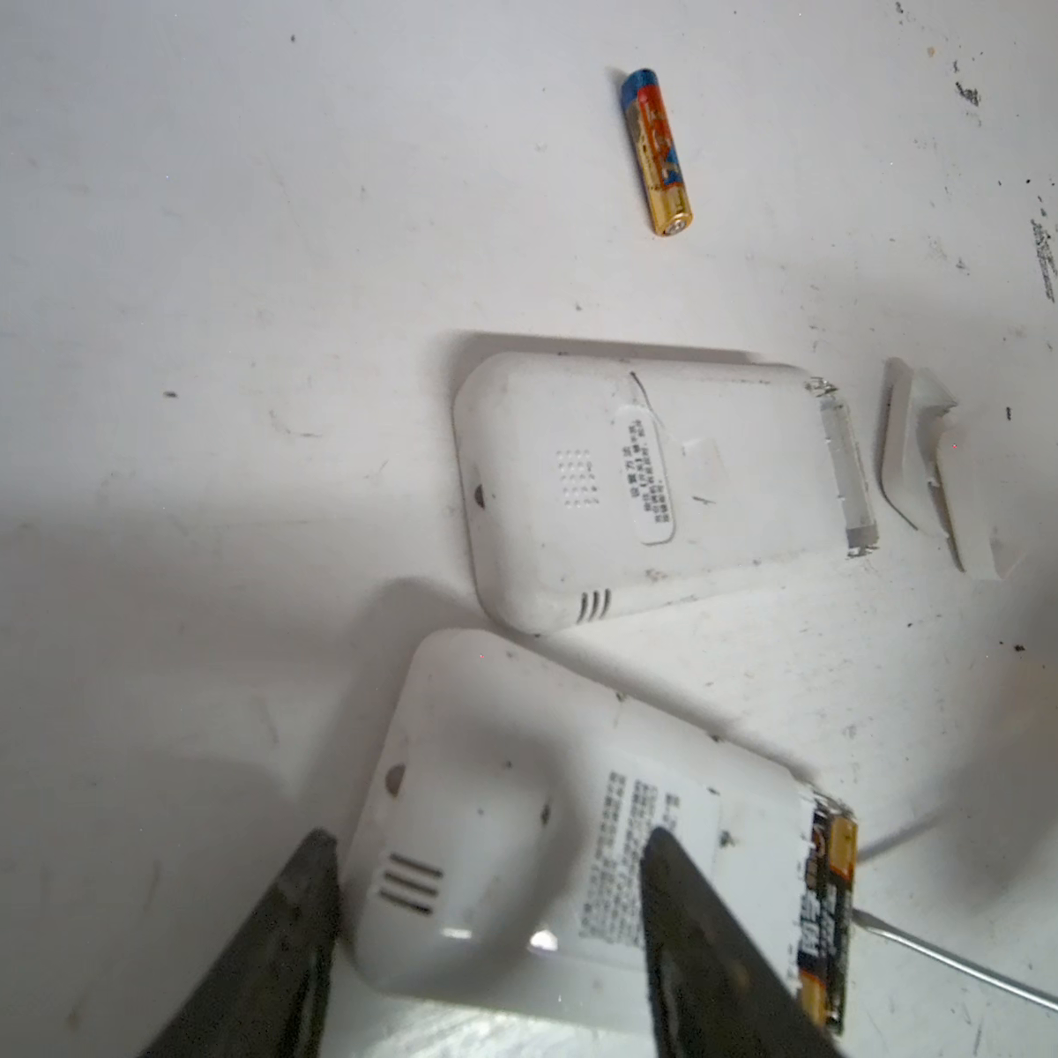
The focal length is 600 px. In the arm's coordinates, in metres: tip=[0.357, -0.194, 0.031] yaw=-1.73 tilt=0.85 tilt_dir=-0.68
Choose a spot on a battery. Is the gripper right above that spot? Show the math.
Battery: pixel (641, 93)
Spot straight below the gripper: (479, 857)
Gap right in the picture ~ 0.054 m
Gap up in the picture ~ 0.171 m
Picture right, in the arm's axes = (cos(yaw), sin(yaw)) = (cos(-1.73), sin(-1.73)) = (-0.159, -0.987)
Picture up, in the arm's axes = (-sin(yaw), cos(yaw)) = (0.987, -0.159)
Move = gap right * picture right + gap up * picture up = 0.054 * (-0.159, -0.987) + 0.171 * (0.987, -0.159) = (0.160, -0.080) m
Target = tip + move = (0.357, -0.194) + (0.160, -0.080) = (0.517, -0.274) m
Distance to move = sqrt(0.160**2 + (-0.080)**2) = 0.179 m
Lined up (within 0.02 m)? 0.179 >= 0.02, so no
